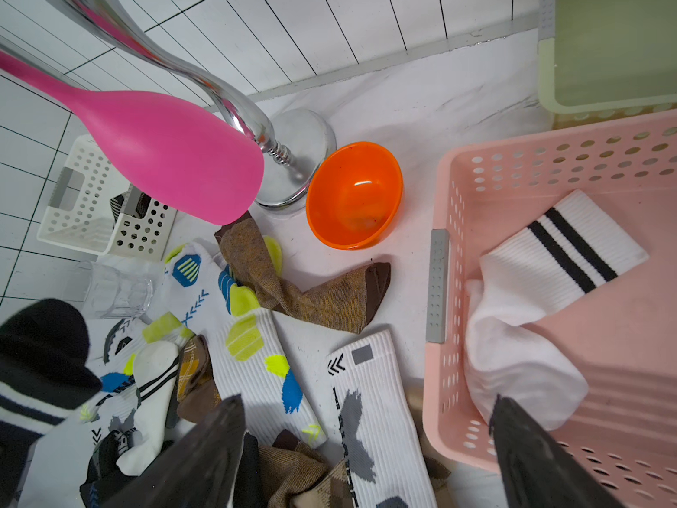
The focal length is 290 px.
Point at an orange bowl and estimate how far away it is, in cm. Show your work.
Location: (354, 192)
Edges: (313, 179), (396, 212)
Span in pixels = sqrt((396 - 313)^2 + (212 - 179)^2) = 89 px
Real span: about 10.0 cm
Distance from the camera = focal length * real span / span in pixels = 290 * 10.0 / 89 = 32.6 cm
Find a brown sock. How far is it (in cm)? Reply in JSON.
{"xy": [340, 304], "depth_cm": 31.0}
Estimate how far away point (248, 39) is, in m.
0.442
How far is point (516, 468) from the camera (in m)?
0.082
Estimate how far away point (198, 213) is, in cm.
24.8
